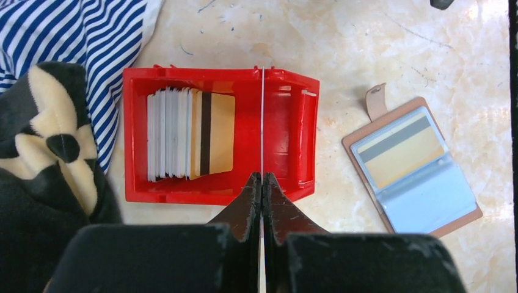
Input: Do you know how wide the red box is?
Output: approximately 139 millimetres
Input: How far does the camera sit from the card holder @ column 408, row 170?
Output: approximately 297 millimetres
